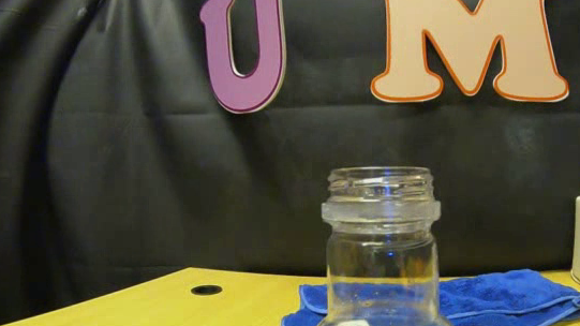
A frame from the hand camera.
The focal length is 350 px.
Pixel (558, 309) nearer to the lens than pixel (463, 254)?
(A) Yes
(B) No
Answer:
(A) Yes
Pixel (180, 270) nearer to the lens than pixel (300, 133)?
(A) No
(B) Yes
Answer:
(A) No
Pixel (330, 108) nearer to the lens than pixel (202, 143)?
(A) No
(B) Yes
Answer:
(B) Yes
